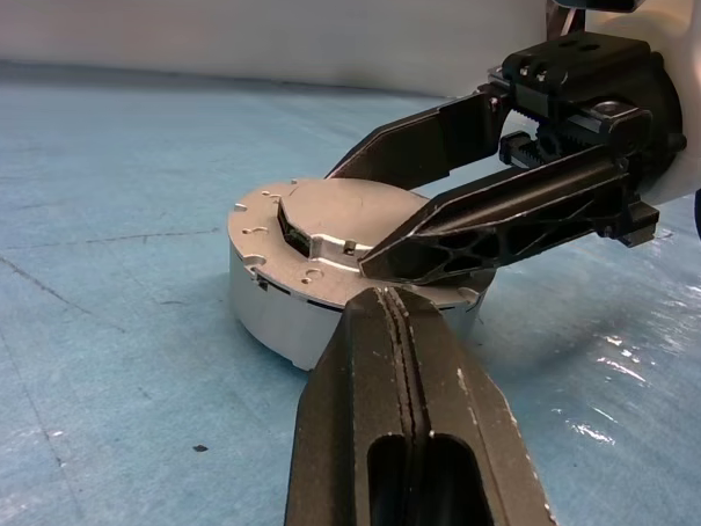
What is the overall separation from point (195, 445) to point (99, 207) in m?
0.161

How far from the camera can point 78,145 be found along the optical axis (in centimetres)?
30.7

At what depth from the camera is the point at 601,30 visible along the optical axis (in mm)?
152

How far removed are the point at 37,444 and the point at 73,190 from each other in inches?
6.84

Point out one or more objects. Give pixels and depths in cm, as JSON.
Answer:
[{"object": "motor housing", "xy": [321, 286], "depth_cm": 13.1}]

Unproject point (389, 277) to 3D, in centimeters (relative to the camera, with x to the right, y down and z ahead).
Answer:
(1.2, 0.4, 13.4)

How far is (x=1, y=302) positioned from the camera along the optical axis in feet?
0.506

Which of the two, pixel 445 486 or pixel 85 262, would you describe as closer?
pixel 445 486

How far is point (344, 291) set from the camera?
0.129m

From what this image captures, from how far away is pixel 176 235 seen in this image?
21.8 centimetres

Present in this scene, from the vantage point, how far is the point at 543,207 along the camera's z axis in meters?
0.122

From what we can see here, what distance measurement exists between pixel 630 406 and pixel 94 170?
0.299 m

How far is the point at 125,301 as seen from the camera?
0.167m

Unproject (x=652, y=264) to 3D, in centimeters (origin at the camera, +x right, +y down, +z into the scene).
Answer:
(18.8, 0.1, 28.2)

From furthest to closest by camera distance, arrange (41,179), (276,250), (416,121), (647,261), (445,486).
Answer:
(647,261) → (41,179) → (416,121) → (276,250) → (445,486)

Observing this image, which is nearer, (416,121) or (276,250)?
(276,250)

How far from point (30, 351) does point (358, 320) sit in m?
0.117

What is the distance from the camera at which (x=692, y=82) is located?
0.440 feet
